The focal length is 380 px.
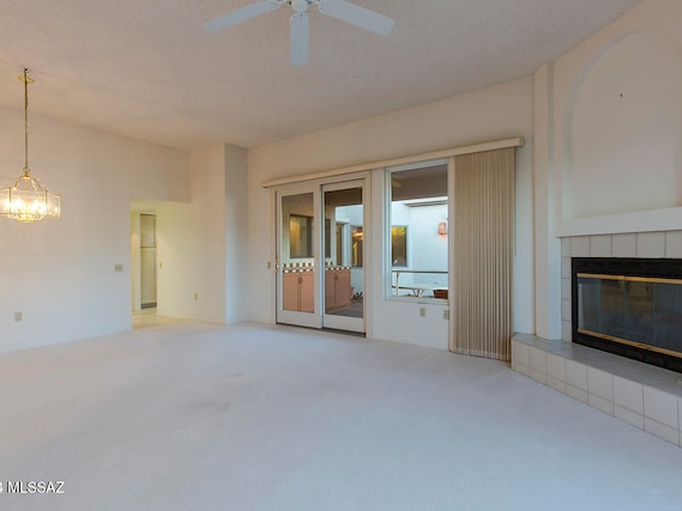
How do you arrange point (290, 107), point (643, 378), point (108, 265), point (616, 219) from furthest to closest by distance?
1. point (108, 265)
2. point (290, 107)
3. point (616, 219)
4. point (643, 378)

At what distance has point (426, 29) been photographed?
119 inches

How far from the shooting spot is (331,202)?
18.2ft

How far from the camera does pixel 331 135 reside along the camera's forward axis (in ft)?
17.8

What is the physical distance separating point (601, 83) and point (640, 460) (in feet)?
9.31

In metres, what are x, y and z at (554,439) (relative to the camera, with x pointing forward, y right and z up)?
(2.26, 1.27, -1.10)

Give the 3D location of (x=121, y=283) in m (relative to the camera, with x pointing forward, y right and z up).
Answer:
(5.58, -3.21, -0.40)

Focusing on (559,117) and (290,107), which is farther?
(290,107)

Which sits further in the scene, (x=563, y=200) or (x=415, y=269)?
(x=415, y=269)

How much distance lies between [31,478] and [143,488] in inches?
24.4

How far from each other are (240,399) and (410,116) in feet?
12.1

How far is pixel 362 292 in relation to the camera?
5.23m

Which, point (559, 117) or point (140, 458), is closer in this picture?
point (140, 458)

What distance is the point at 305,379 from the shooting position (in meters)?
3.36

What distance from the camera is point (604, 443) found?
2220 millimetres

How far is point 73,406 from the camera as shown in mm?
2810

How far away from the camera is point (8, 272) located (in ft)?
14.8

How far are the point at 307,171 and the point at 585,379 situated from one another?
4271 mm

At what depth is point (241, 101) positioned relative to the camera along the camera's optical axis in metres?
4.38

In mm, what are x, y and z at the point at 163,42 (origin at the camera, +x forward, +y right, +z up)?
(3139, -1461, 1757)

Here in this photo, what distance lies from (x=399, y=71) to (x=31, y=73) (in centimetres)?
353

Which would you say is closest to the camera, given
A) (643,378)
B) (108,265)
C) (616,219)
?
(643,378)

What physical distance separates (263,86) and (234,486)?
3.65m
